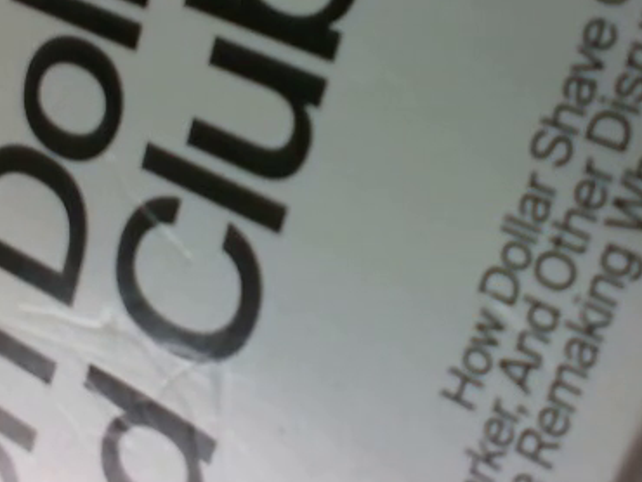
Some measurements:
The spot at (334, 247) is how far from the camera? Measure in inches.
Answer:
5.0
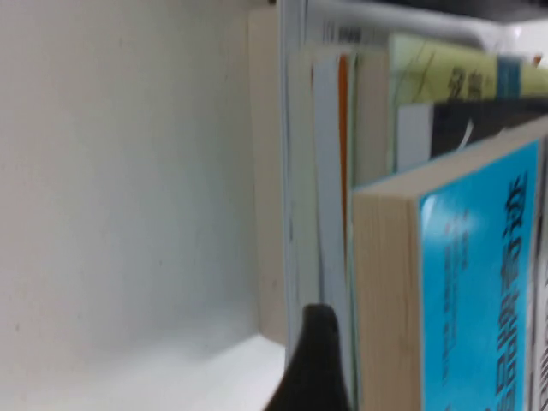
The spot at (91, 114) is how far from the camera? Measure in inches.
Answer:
9.2
